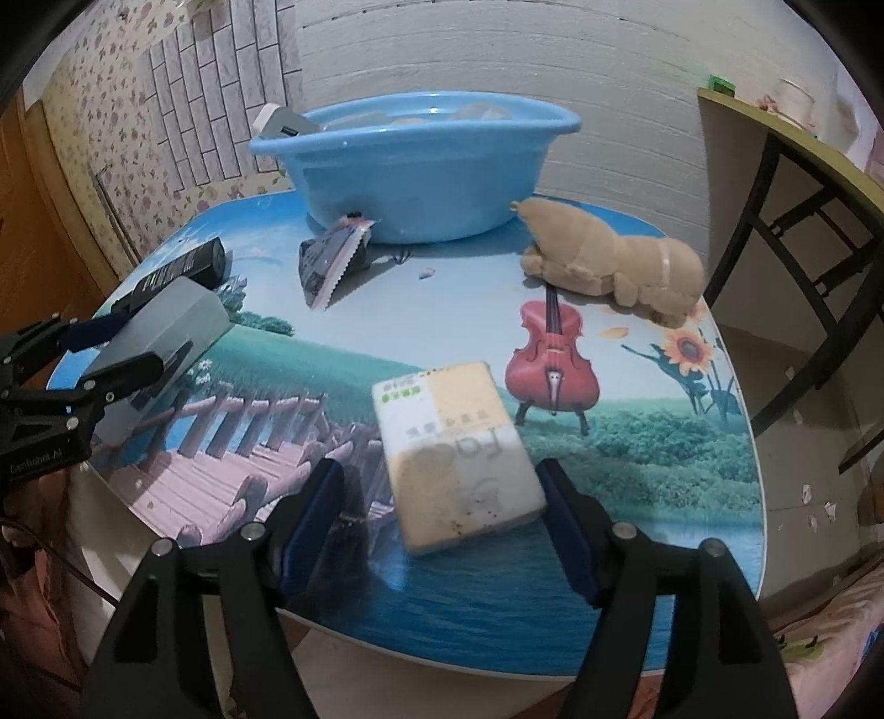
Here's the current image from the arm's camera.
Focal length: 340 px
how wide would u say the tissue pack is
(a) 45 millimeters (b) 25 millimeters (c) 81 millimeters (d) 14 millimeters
(a) 45 millimeters
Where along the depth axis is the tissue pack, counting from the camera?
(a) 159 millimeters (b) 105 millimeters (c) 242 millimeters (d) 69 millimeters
(b) 105 millimeters
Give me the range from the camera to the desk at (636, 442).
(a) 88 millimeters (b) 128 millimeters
(b) 128 millimeters
